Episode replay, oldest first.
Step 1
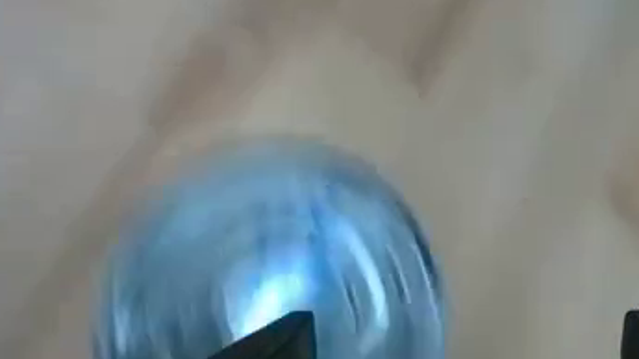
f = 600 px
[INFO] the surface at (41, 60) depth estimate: 17.1 cm
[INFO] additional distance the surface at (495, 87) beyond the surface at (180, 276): 5.8 cm
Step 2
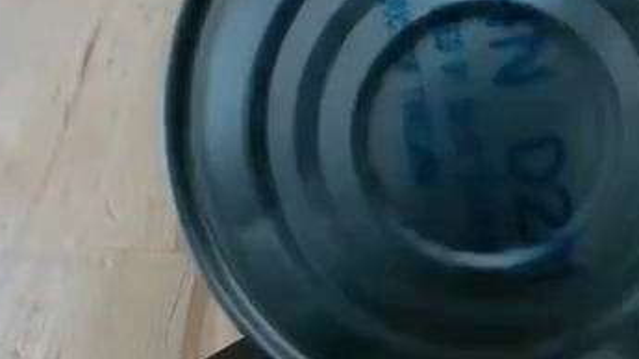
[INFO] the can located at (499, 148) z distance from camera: 7.5 cm
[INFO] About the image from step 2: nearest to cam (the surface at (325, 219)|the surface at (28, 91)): the surface at (325, 219)
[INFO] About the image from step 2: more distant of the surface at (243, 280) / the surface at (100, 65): the surface at (100, 65)
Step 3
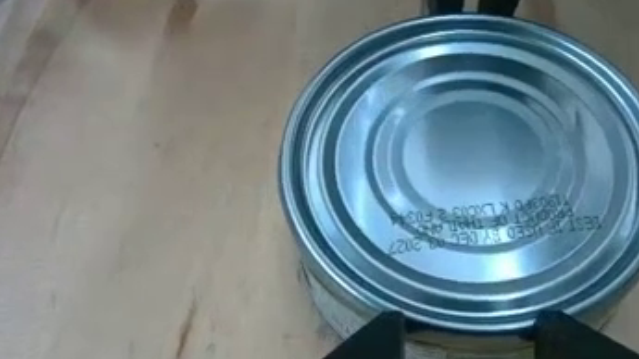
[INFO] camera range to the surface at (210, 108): 18.9 cm
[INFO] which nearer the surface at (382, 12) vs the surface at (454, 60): the surface at (454, 60)
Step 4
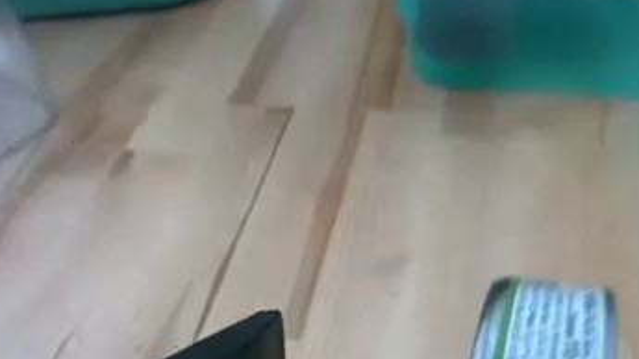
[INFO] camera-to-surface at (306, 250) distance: 28.0 cm
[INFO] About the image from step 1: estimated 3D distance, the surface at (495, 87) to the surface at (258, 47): 8.8 cm
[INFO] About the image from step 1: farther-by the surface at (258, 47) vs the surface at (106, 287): 3.0 cm
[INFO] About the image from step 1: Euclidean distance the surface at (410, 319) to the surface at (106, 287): 8.5 cm
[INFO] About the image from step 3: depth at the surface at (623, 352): 7.8 cm
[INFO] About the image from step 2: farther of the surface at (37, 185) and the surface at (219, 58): the surface at (37, 185)
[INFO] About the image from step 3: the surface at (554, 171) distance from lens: 11.6 cm
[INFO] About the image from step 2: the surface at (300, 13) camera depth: 8.0 cm
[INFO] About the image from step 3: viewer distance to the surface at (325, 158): 12.4 cm
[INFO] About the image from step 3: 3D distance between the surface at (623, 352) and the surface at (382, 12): 15.3 cm
